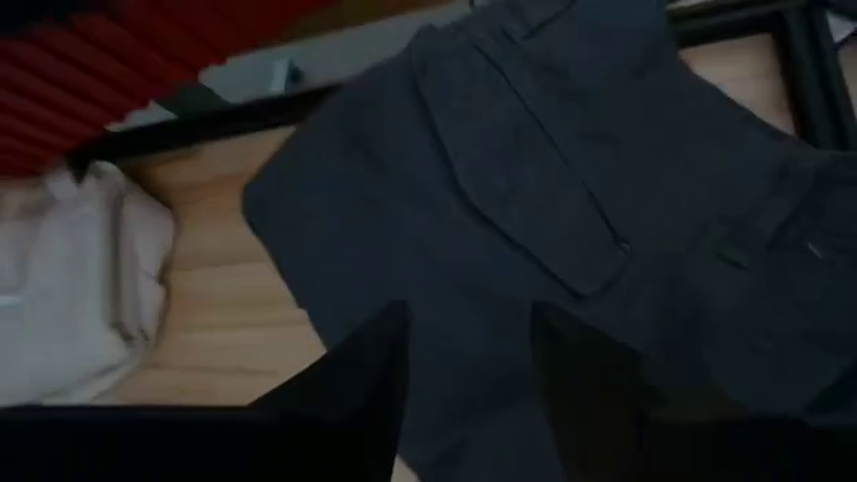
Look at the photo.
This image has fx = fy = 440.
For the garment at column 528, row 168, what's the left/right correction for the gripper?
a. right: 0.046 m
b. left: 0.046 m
a.
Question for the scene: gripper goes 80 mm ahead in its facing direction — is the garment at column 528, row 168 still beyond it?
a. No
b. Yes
b.
